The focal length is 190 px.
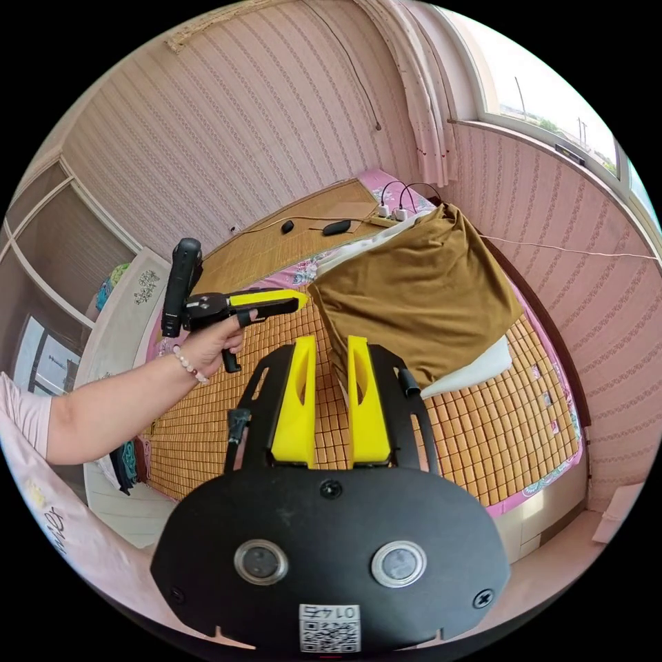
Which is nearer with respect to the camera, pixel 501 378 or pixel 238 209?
pixel 501 378

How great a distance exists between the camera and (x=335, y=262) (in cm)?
31.8

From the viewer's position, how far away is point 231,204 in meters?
1.213

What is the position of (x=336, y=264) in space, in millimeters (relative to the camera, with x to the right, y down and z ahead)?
(6, -123, 316)

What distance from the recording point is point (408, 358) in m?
0.255

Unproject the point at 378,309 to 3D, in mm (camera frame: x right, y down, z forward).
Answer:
(71, -41, 289)

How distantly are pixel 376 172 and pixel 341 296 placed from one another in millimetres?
1420

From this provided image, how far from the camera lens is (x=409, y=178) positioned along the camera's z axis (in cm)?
119.6

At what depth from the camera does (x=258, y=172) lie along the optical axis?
105.2cm

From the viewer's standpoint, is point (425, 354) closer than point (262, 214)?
Yes

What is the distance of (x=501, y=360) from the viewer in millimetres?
229

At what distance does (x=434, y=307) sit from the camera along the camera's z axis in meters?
0.266

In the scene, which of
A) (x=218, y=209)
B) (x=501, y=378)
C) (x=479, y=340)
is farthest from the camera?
(x=218, y=209)

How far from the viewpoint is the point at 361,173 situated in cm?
116.4

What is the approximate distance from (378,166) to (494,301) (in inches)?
60.50

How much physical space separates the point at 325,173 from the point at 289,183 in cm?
28.7

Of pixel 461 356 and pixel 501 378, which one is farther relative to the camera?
pixel 501 378

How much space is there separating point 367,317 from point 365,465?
257 mm

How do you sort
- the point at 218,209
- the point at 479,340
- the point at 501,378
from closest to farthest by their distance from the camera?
the point at 479,340
the point at 501,378
the point at 218,209

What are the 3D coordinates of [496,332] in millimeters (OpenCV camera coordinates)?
(240, -7, 223)

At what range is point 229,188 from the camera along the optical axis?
1.095m

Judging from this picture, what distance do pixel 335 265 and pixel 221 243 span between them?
1.723 meters
